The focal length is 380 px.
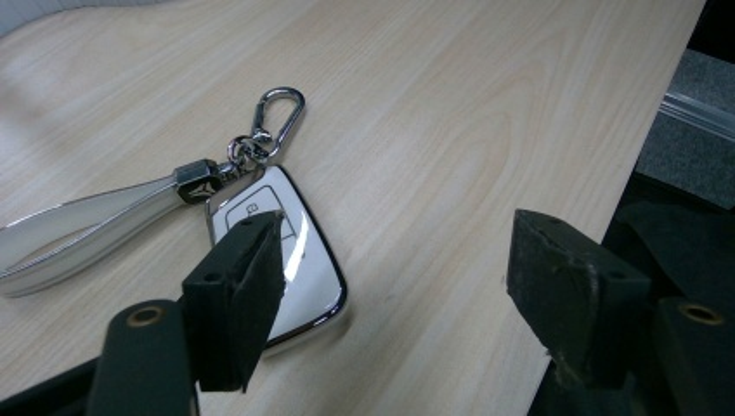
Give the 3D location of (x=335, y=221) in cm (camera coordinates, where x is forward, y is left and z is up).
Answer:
(15.5, 1.3, -0.5)

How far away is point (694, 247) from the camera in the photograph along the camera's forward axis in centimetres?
27.7

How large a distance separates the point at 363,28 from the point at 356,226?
12.3 centimetres

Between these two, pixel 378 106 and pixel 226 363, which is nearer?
pixel 226 363

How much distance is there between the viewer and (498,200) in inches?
6.39

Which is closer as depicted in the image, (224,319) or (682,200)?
(224,319)

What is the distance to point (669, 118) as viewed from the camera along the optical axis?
1236mm

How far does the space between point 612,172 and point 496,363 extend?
0.10 metres

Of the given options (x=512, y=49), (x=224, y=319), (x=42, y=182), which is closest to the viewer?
(x=224, y=319)

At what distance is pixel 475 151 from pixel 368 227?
0.06 m

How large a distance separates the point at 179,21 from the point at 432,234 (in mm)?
184

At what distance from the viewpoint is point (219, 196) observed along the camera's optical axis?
0.15m

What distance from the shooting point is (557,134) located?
0.592 ft

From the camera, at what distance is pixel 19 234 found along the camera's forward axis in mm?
139

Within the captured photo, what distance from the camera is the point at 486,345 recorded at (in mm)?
134

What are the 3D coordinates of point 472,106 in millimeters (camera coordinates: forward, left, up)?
(187, -52, 51)

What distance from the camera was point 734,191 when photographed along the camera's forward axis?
3.625ft

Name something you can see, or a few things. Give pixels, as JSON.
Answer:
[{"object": "fob", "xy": [286, 260]}]
